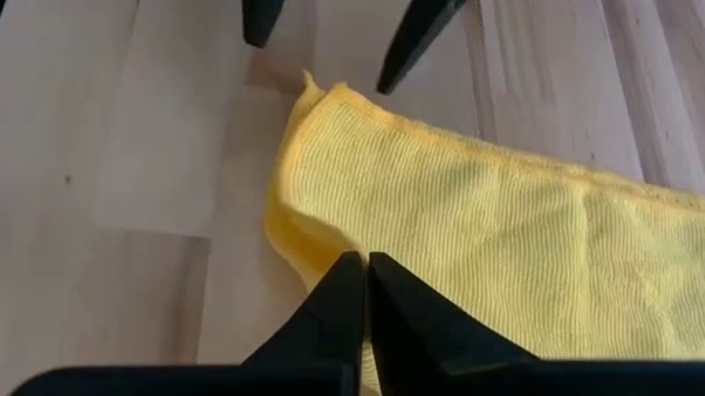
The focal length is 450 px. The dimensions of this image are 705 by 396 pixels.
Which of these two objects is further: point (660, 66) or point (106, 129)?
point (660, 66)

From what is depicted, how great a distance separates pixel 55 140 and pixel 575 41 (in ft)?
0.895

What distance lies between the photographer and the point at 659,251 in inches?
9.13

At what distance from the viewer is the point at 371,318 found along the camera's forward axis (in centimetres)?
9.2

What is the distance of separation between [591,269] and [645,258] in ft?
0.111

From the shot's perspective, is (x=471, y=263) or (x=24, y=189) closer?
(x=24, y=189)

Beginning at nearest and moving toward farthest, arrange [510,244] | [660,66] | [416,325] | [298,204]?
[416,325], [298,204], [510,244], [660,66]

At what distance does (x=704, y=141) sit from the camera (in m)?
0.270

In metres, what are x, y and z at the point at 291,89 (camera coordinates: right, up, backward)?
(-0.028, 0.049, -0.199)

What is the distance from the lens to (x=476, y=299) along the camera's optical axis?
0.193m

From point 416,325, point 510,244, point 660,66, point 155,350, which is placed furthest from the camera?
point 660,66

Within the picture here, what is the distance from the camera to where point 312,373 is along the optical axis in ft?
0.116

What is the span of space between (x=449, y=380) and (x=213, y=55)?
0.178 metres

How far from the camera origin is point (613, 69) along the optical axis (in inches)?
10.55

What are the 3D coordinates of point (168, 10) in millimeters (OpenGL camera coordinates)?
(-83, 85, -194)

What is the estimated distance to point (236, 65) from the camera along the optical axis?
0.640ft

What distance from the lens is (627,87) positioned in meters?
0.266

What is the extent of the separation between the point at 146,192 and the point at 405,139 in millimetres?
114

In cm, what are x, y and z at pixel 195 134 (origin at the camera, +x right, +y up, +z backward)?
(-6.5, 2.6, -17.9)

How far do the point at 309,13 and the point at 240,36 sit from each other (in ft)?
0.124

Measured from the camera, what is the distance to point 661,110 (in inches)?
10.56

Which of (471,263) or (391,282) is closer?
(391,282)

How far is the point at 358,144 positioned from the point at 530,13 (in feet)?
0.479
